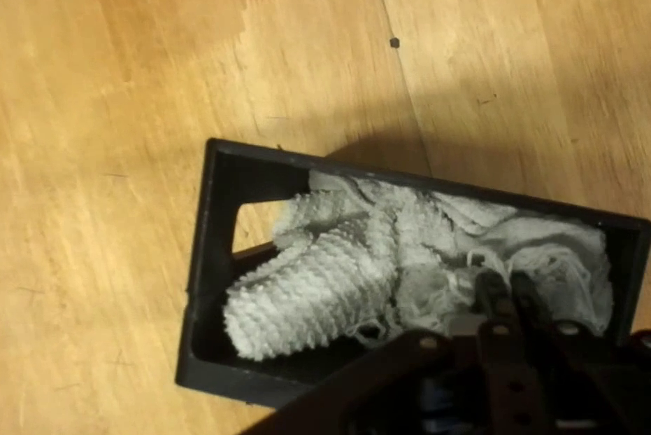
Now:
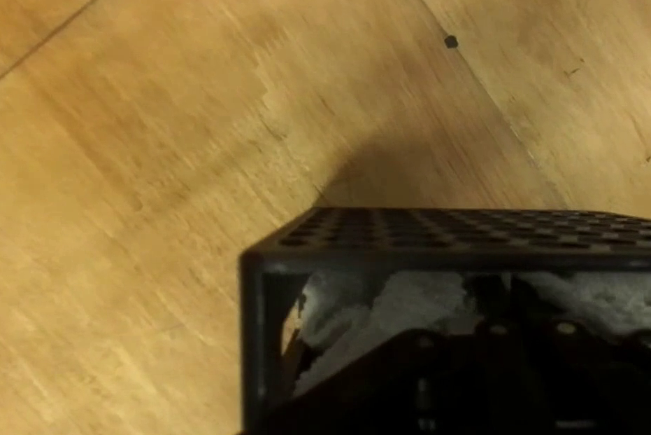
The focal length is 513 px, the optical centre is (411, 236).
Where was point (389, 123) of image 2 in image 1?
[325, 88]
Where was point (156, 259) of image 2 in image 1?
[125, 122]
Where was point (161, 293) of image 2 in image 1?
[119, 147]
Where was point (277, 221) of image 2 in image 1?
[218, 130]
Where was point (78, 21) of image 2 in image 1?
out of view
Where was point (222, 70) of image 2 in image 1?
[220, 3]
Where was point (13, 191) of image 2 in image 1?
[53, 36]
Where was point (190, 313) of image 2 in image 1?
[132, 170]
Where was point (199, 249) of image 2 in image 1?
[156, 126]
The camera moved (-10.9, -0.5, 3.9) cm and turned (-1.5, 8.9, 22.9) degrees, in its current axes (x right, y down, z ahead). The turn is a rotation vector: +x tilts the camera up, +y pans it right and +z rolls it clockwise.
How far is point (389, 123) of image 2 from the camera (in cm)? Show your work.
Same point in image 1: (325, 88)
Lens distortion: small
With the camera's turn undone = (325, 88) rotated by (1.5, -8.9, -22.9) degrees = (184, 130)
Shift in x = 184 - 389 = -205 px
Pixels from centre = 184 - 411 = -227 px
Depth = (focal length × move right - pixels from centre × move ahead) / shift = (513 × (-10.9) - (-227) × 3.9) / (-205) = (-5591.7 - (-885.3)) / (-205) = -4706.4 / (-205) = 23.0 cm
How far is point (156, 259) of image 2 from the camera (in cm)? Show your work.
Same point in image 1: (125, 122)
Lens distortion: small
With the camera's turn undone = (125, 122) rotated by (1.5, -8.9, -22.9) degrees = (-18, 246)
Shift in x = -18 - 156 = -174 px
Pixels from centre = -18 - 411 = -429 px
Depth = (focal length × move right - pixels from centre × move ahead) / shift = (513 × (-10.9) - (-429) × 3.9) / (-174) = (-5591.7 - (-1673.1)) / (-174) = -3918.6 / (-174) = 22.5 cm
